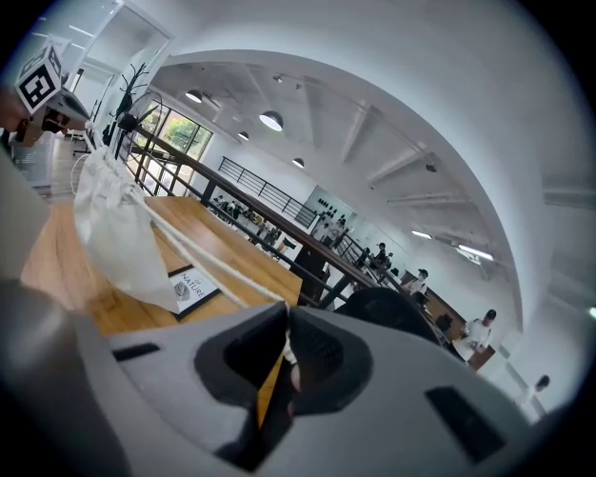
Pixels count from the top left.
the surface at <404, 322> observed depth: 23.7 cm
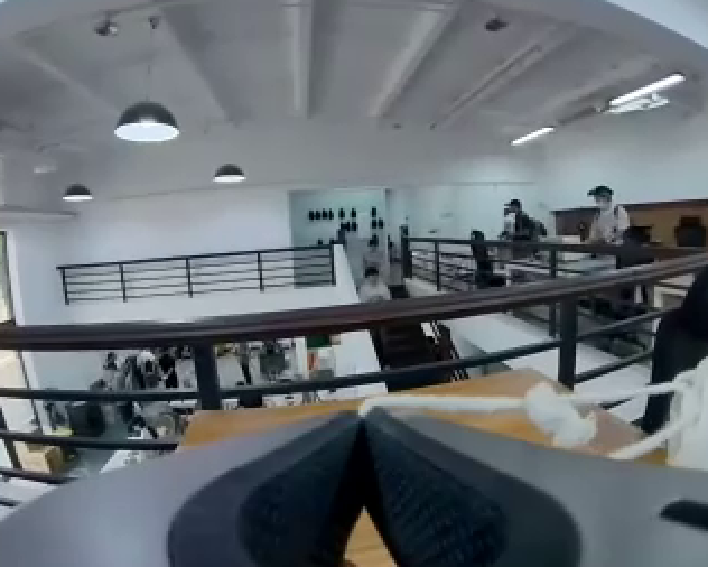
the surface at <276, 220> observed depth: 619.7 cm
